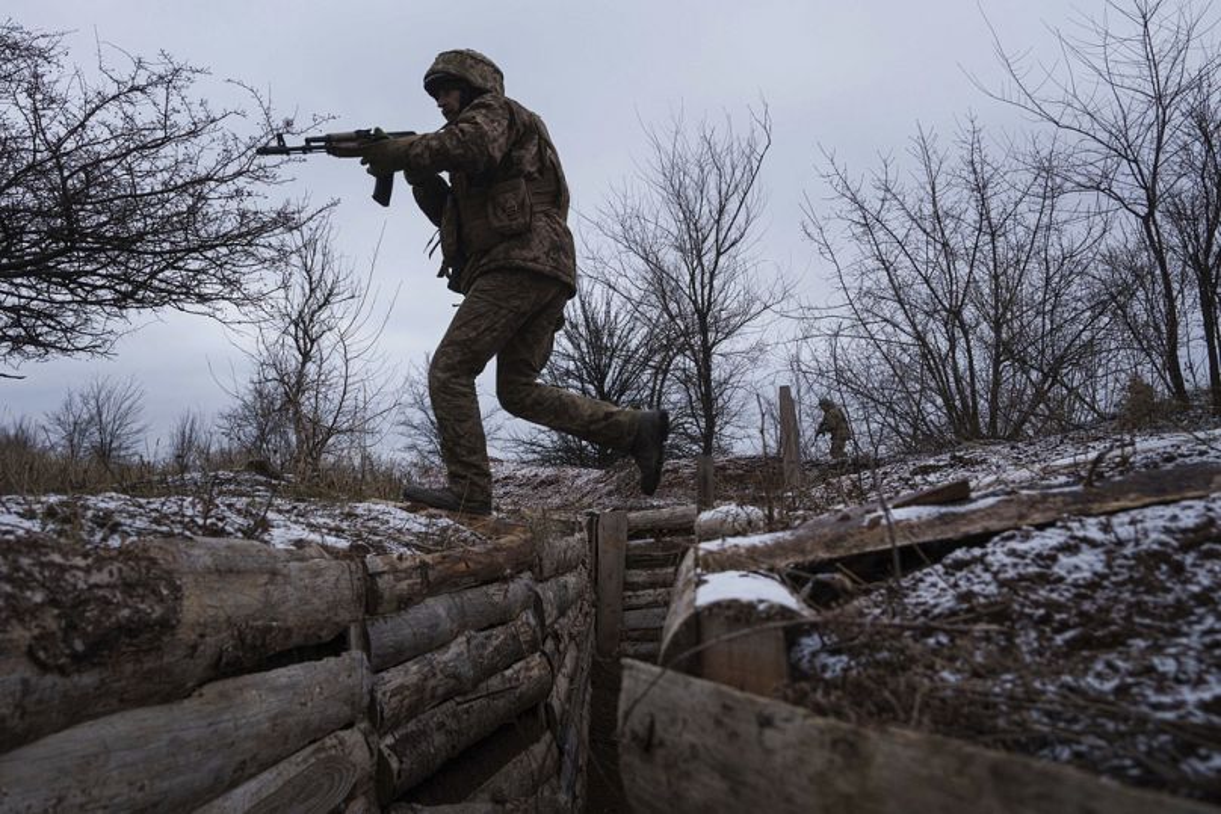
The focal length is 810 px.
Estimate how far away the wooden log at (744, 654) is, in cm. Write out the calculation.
Endpoints: (700, 653), (787, 653)
True span ~ 14.8 cm
Span in the image = 787 - 700 = 87 px
Depth = focal length * true span / span in the image = 810 * 14.8 / 87 = 137.8 cm
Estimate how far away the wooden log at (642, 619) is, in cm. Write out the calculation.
Endpoints: (623, 619), (665, 617)
True span ~ 31.0 cm
Span in the image = sqrt((665 - 623)**2 + (619 - 617)**2) = 42 px
Depth = focal length * true span / span in the image = 810 * 31.0 / 42 = 597.9 cm
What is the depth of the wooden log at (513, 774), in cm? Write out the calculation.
Endpoints: (468, 800), (551, 733)
True span ~ 41.7 cm
Span in the image = sqrt((551 - 468)**2 + (800 - 733)**2) = 107 px
Depth = focal length * true span / span in the image = 810 * 41.7 / 107 = 315.7 cm
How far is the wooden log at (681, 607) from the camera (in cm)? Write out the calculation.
Endpoints: (695, 545), (675, 667)
True span ~ 22.2 cm
Span in the image = sqrt((695 - 675)**2 + (667 - 545)**2) = 124 px
Depth = focal length * true span / span in the image = 810 * 22.2 / 124 = 145.0 cm
